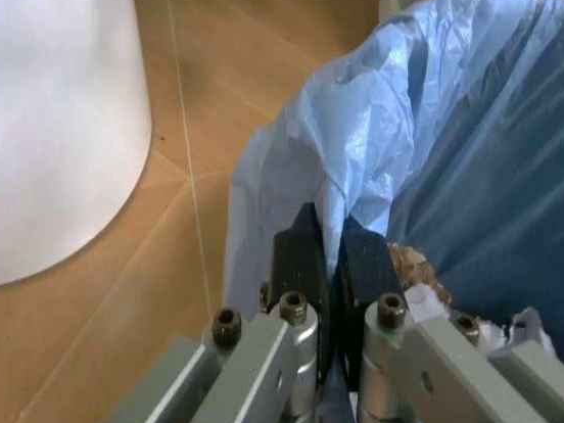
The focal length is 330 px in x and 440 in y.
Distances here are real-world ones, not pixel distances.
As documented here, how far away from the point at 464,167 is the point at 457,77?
6.9cm

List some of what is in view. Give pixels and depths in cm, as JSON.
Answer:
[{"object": "blue bag", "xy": [380, 149], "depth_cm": 11.8}]

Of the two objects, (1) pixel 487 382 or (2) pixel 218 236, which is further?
(2) pixel 218 236

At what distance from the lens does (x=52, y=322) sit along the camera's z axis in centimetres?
36.7

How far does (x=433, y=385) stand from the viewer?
0.226 ft

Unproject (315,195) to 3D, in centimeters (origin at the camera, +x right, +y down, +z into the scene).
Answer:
(1.2, -0.4, 12.0)

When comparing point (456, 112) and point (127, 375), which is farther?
point (127, 375)

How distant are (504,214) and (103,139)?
0.365 m

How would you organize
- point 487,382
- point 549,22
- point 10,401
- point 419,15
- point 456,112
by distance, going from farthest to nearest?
point 10,401, point 456,112, point 549,22, point 419,15, point 487,382

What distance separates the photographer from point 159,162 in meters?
0.468

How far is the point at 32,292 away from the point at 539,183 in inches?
18.77

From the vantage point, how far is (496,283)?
23.9cm

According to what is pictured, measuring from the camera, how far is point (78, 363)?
1.173 ft

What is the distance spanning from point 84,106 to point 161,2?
13.89 inches

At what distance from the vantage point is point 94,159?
1.147 ft

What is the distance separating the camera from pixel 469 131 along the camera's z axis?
18.8cm

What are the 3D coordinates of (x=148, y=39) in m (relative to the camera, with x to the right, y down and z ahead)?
(-0.218, -0.211, 0.555)

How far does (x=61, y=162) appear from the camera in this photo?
0.319 metres
